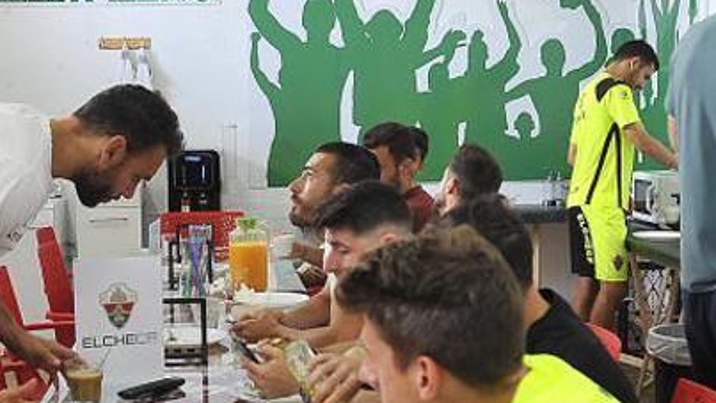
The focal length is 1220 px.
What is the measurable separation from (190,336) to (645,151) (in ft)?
12.2

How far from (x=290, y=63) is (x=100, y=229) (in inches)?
70.6

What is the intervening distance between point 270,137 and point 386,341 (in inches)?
273

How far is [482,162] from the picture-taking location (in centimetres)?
418

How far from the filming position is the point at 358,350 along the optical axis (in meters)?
2.68

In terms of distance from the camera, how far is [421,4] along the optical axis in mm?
8537

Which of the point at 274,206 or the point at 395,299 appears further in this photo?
the point at 274,206

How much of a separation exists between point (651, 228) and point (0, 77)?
14.5ft

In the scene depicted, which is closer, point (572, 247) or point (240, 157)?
point (572, 247)

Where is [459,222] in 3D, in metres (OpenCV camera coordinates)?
(0.20, 0.04, 2.41)

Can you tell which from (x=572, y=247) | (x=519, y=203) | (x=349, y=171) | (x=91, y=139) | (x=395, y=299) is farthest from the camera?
(x=519, y=203)

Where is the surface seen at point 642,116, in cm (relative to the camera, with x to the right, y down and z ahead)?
(187, -56, 830)

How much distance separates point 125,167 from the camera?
3.17m

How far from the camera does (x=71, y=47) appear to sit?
27.3 feet

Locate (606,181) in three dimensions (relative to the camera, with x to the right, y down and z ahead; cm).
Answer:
(136, -10, 686)

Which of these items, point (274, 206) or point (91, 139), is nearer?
point (91, 139)

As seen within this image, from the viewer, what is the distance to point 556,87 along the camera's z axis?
8.61 meters

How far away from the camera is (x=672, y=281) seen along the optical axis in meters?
7.00

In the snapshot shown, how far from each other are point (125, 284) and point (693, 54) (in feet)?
5.51

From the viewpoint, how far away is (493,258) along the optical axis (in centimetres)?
162

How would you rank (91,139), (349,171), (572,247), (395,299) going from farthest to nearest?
(572,247) → (349,171) → (91,139) → (395,299)

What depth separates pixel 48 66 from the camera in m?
8.32

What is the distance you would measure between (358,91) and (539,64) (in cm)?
126
